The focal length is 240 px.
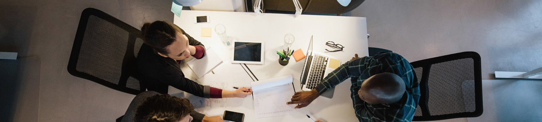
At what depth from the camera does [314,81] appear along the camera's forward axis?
5.21 feet

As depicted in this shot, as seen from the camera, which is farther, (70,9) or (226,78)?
(70,9)

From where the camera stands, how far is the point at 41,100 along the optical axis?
2285mm

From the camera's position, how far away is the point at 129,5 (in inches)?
102

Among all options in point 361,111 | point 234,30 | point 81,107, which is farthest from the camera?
point 81,107

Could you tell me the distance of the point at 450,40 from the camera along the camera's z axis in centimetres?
258

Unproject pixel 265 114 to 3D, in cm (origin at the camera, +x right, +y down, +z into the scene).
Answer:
(-3, 35, 154)

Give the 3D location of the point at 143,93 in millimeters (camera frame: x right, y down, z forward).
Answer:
(-714, 183, 1335)

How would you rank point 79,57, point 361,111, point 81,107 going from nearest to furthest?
point 79,57
point 361,111
point 81,107

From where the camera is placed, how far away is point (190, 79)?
1.60 m

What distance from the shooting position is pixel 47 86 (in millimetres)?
2328

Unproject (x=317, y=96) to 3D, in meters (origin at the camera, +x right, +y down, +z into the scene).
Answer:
(0.30, 0.23, 1.52)

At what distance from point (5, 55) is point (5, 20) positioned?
1.59 feet

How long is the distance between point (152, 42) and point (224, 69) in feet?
1.64

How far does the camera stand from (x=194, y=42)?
1.56 m

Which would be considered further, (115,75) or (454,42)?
(454,42)

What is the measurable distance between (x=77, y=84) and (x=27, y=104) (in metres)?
0.46

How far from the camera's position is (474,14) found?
2.67 m

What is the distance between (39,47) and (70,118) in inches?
33.0

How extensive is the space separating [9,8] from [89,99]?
1.40 metres

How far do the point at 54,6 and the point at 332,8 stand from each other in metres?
2.91

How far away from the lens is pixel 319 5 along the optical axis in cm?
223

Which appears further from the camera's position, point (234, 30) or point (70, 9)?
point (70, 9)
